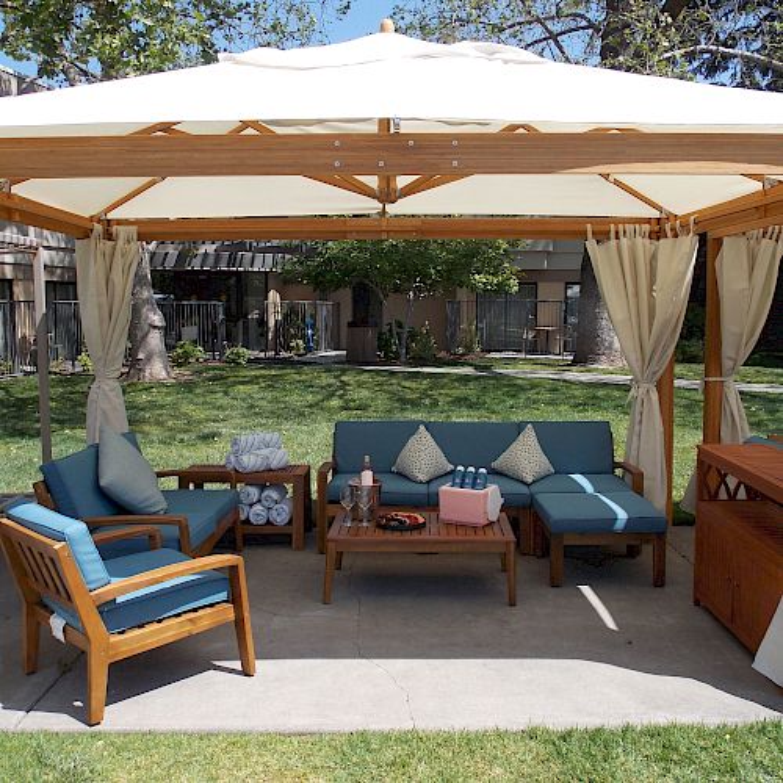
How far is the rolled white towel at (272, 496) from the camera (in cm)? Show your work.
Edge pixels: (260, 496), (287, 496)
Actual size ≈ 21.3 cm
Apparent size = 287 − 260 = 27 px
Focal length ≈ 880 px
Depth = focal length × actual size / apparent size = 880 × 21.3 / 27 = 694.2 cm
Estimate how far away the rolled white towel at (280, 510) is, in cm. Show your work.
Edge pixels: (283, 500), (283, 526)
Actual size ≈ 20.6 cm
Apparent size = 526 − 500 = 26 px
Depth = focal length × actual size / apparent size = 880 × 20.6 / 26 = 697.2 cm
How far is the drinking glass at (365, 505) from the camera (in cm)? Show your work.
Edge pixels: (364, 485), (364, 526)
Actual size ≈ 27.0 cm
Apparent size = 526 − 485 = 41 px
Depth = focal length × actual size / apparent size = 880 × 27.0 / 41 = 579.5 cm
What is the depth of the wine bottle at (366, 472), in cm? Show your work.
Edge pixels: (366, 454), (366, 486)
Actual size ≈ 21.1 cm
Apparent size = 486 − 454 = 32 px
Depth = focal length × actual size / apparent size = 880 × 21.1 / 32 = 580.2 cm
